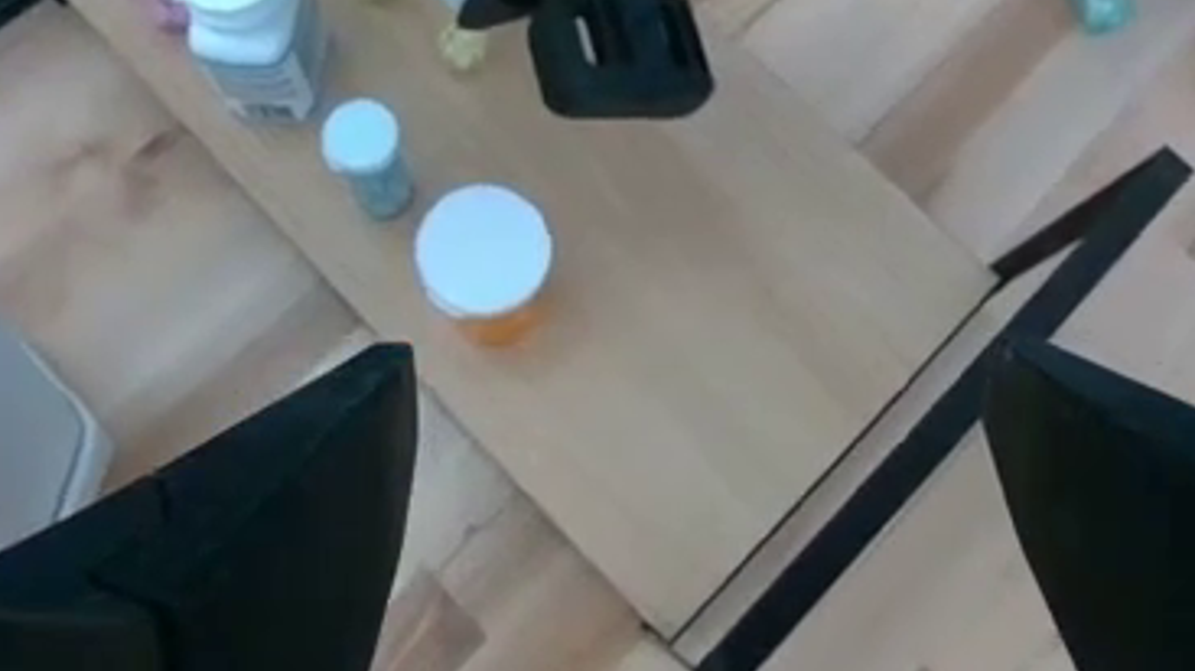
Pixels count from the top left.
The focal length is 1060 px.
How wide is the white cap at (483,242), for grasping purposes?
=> Something like 4.6 cm.
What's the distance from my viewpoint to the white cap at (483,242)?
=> I'd estimate 35.7 cm.
